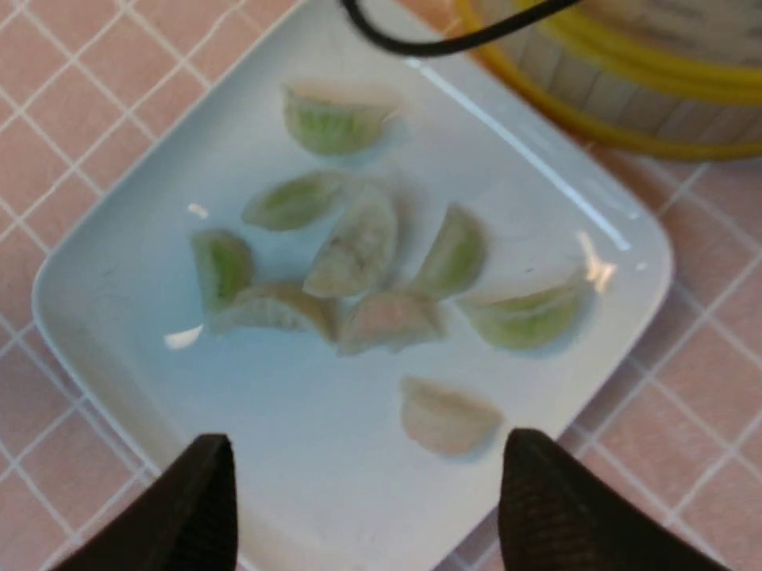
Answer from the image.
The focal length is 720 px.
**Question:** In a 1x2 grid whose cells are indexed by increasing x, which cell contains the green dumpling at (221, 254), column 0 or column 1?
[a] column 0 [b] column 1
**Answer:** a

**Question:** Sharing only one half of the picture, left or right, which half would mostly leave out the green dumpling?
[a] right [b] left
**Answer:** a

